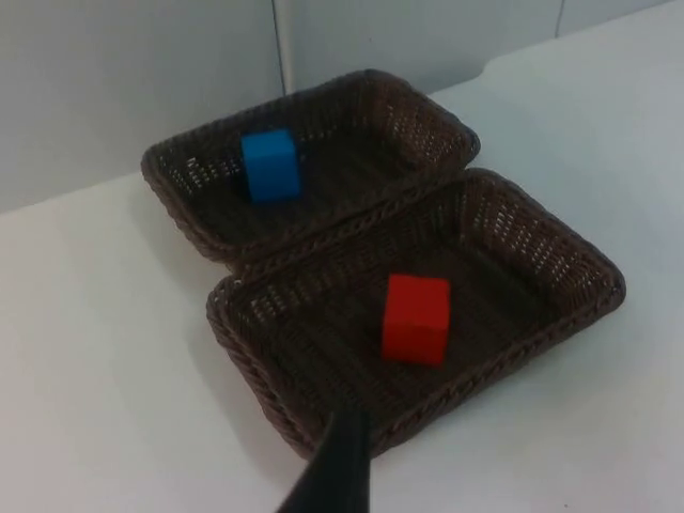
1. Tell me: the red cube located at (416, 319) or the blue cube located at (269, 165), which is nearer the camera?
The red cube.
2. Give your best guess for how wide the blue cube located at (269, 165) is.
Approx. 5.1 cm.
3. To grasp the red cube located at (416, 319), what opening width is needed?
Approx. 4.9 cm.
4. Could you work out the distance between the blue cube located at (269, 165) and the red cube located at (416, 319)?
Approx. 23.3 cm.
